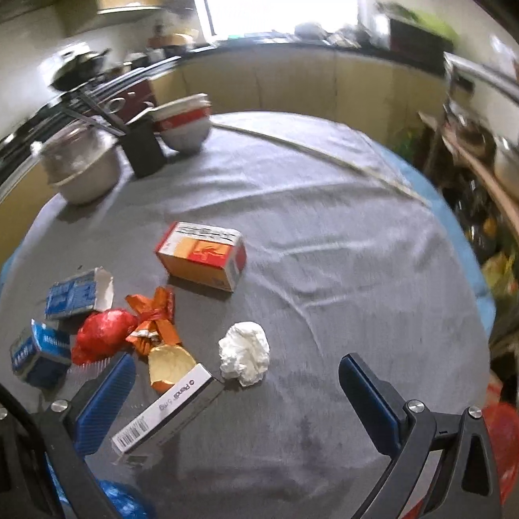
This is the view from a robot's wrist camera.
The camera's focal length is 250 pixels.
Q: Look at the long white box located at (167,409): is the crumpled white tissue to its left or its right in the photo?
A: Right
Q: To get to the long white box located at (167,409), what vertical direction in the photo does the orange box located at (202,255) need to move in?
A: Down
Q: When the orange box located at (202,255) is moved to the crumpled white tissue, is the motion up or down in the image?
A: Down
